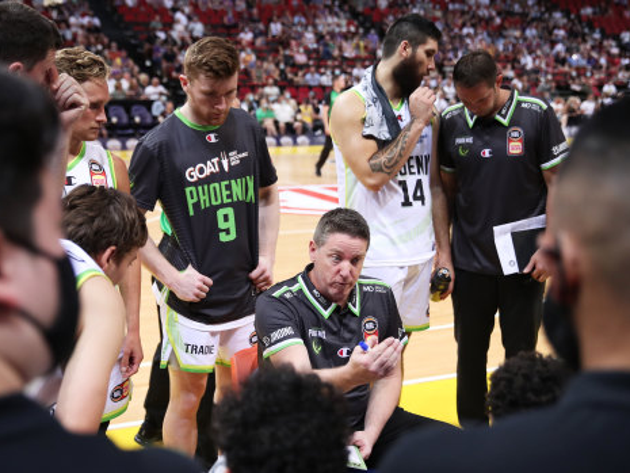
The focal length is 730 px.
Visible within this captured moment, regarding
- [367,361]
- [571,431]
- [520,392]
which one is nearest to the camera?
[571,431]

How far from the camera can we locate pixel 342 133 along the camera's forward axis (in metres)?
3.87

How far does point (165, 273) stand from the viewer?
3502 mm

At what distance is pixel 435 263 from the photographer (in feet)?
13.5

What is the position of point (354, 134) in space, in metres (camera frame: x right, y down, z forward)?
(0.21, -0.54, 3.84)

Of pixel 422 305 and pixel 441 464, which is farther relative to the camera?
pixel 422 305

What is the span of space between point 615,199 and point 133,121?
718 inches

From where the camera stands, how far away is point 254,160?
375cm

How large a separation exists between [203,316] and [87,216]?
1514 millimetres

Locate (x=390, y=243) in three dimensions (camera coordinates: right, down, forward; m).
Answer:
(0.41, 0.04, 3.94)

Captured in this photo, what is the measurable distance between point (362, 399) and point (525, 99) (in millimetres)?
1869

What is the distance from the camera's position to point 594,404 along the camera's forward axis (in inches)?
32.9

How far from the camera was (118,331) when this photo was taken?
1792 millimetres

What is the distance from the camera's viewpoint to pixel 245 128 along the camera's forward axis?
148 inches

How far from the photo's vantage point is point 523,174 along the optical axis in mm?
3821

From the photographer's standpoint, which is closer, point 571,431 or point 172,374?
point 571,431

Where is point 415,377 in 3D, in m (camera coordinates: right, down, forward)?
(0.69, 0.98, 5.05)

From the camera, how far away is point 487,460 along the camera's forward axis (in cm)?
83

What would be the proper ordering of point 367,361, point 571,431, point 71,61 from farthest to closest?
point 71,61 > point 367,361 > point 571,431

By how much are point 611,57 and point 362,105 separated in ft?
96.2

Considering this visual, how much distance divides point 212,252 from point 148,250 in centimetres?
31

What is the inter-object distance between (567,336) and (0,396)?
722 millimetres
